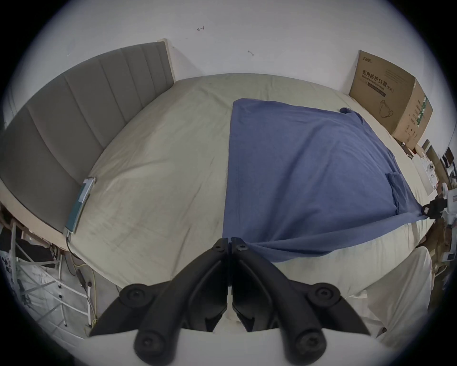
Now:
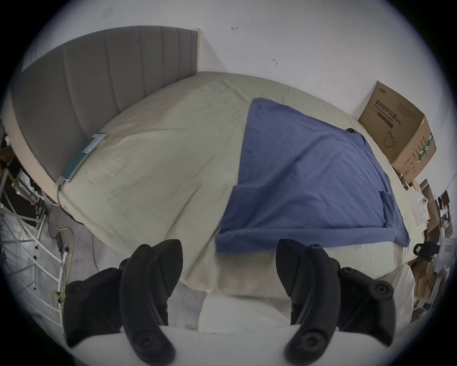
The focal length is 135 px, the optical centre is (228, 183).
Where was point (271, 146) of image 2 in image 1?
[261, 157]
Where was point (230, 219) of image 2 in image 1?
hidden
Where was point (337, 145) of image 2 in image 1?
[334, 133]
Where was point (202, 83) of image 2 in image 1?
[180, 96]
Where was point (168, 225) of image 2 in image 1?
[169, 271]
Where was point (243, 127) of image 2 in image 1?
[228, 141]
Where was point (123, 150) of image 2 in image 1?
[114, 194]
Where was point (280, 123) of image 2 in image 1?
[268, 124]
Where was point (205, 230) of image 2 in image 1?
hidden
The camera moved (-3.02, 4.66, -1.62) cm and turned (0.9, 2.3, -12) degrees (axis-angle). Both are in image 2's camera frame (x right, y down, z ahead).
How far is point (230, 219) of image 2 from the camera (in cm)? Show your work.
In image 1: hidden, so can't triangulate
Depth ≈ 17.3 cm
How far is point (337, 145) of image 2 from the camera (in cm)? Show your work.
In image 1: (334, 133)
Lens distortion: too large to triangulate
Depth ≈ 33.5 cm
